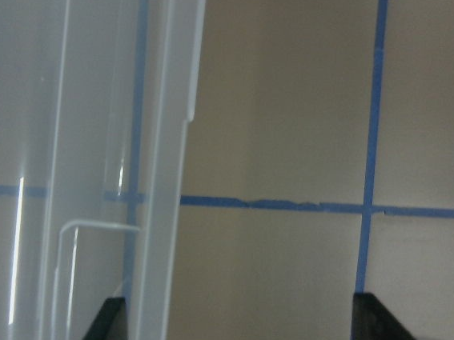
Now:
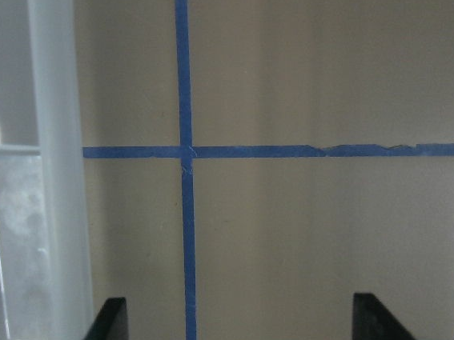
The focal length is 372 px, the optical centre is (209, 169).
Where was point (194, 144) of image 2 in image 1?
[138, 191]
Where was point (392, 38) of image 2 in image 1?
[303, 119]
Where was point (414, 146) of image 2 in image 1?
[317, 204]
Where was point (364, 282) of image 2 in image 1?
[276, 316]
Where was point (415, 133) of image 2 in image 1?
[319, 193]
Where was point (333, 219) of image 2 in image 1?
[253, 261]
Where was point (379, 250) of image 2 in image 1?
[289, 288]
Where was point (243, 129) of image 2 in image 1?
[183, 181]
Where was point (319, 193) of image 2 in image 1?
[242, 238]
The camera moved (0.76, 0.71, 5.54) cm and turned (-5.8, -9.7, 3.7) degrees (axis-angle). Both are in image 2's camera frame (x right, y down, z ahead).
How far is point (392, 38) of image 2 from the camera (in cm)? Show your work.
Match in image 1: (303, 119)
Lens distortion: small
Corrected for the turn = (303, 119) rotated by (5.8, 9.7, -3.7) degrees = (371, 67)
Shift in y = 67 − 38 = 29 px
Pixels from centre = 67 − 169 = -102 px
Depth = (focal length × move down − pixels from centre × move ahead) / shift = (372 × 0.71 − (-102) × 5.54) / 29 = (264.12 − (-565.08)) / 29 = 829.2 / 29 = 28.6 cm
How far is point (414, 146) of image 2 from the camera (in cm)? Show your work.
Match in image 1: (317, 204)
Lens distortion: small
Corrected for the turn = (317, 204) rotated by (5.8, 9.7, -3.7) degrees = (390, 158)
Shift in x = 390 − 414 = -24 px
Pixels from centre = 390 − 209 = 181 px
Depth = (focal length × move right − pixels from centre × move ahead) / shift = (372 × 0.76 − 181 × 5.54) / (-24) = (282.72 − 1002.74) / (-24) = -720.02 / (-24) = 30.0 cm
